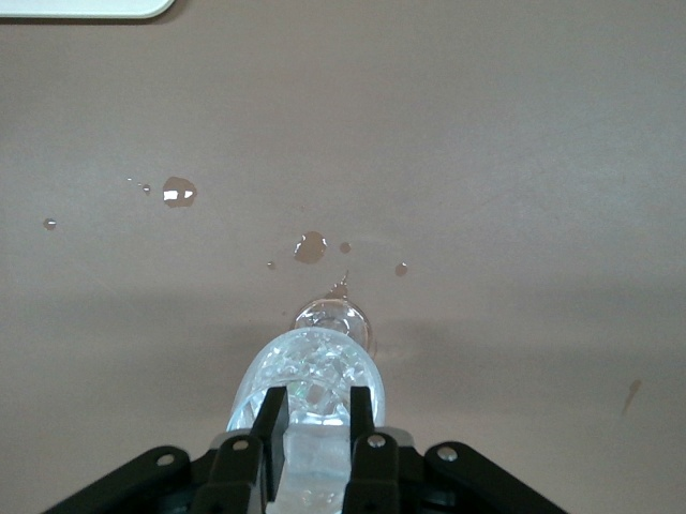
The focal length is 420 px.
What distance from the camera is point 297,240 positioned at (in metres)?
0.36

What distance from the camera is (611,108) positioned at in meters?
0.35

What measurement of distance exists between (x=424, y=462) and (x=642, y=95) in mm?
380

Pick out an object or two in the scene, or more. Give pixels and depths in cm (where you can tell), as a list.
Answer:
- ice-filled glass [317,369]
- spots [178,190]: 36.3 cm

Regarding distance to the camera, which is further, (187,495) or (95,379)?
(95,379)

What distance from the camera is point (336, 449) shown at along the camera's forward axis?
168 mm

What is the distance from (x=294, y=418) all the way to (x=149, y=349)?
0.25 meters

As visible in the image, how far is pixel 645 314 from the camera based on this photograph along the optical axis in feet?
1.17

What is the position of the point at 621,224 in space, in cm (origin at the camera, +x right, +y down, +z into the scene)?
(23.6, -3.0, 35.2)

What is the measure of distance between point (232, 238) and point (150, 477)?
27.7 cm

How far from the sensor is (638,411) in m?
0.36

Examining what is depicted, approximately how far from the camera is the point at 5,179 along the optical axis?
368mm

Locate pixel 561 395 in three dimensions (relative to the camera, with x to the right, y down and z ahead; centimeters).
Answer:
(19.0, 12.1, 36.2)

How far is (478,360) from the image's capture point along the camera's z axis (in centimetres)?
36.2

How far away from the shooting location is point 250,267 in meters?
0.36

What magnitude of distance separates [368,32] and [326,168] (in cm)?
12.1
